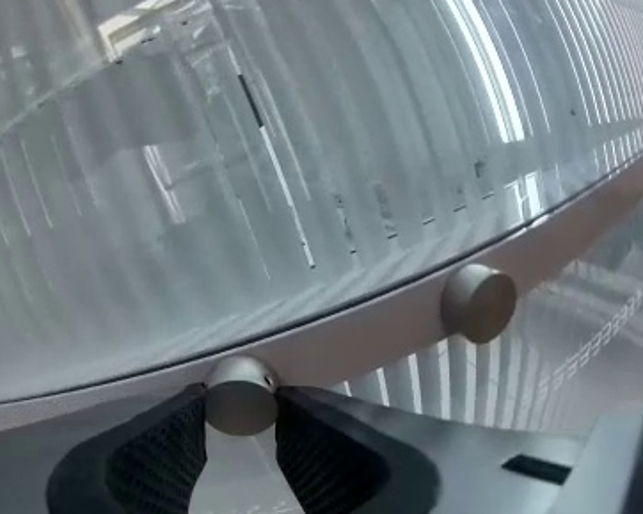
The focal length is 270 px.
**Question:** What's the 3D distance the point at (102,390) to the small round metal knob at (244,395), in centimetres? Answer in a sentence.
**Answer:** As the crow flies, the point at (102,390) to the small round metal knob at (244,395) is 6.8 centimetres.

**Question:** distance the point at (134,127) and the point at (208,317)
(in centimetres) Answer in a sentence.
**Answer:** The straight-line distance between the point at (134,127) and the point at (208,317) is 9.4 centimetres.

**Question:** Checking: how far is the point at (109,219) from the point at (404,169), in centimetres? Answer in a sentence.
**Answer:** Taking depth into account, the point at (109,219) and the point at (404,169) are 14.2 centimetres apart.

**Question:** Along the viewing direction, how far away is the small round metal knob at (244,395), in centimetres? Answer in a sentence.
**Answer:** The small round metal knob at (244,395) lies at roughly 8.9 centimetres from the camera.

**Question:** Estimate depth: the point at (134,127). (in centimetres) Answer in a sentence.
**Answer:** Measured from the camera, the point at (134,127) is 9.2 centimetres away.

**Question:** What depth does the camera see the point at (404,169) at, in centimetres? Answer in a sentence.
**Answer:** Judging by eye, the point at (404,169) is 13.2 centimetres from the camera.

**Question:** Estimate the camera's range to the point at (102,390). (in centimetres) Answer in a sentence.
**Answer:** The point at (102,390) lies at roughly 8.5 centimetres from the camera.

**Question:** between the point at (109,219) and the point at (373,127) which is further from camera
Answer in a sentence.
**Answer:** Measured from the camera, the farther of the point at (109,219) and the point at (373,127) is the point at (373,127).

